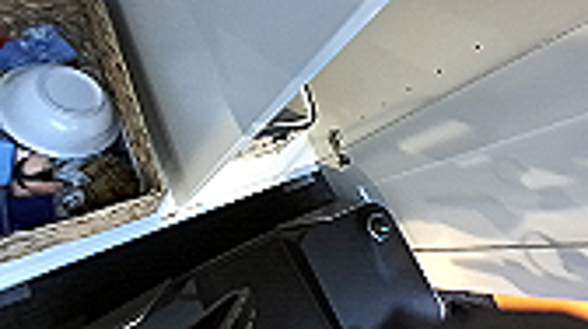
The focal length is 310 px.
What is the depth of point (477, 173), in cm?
54.2
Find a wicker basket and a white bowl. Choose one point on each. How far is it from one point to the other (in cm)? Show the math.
Wicker basket: at (131, 113), depth ~ 52.2 cm
White bowl: at (57, 110), depth ~ 51.2 cm
Offset across the image ~ 11.7 cm
Depth offset = 52.2 - 51.2 = 1.0 cm
Distance = sqrt(offset across the image**2 + depth offset**2) = sqrt(11.7**2 + 1.0**2) = 11.7 cm
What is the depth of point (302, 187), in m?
0.92
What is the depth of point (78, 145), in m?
0.54
